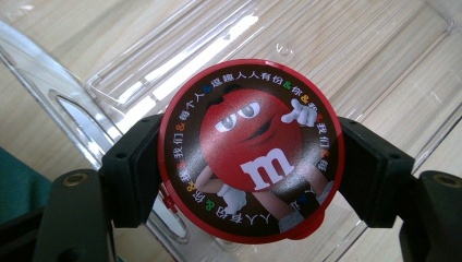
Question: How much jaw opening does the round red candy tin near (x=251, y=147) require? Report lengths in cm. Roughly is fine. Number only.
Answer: 6

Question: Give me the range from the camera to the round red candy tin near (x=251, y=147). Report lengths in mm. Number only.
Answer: 68

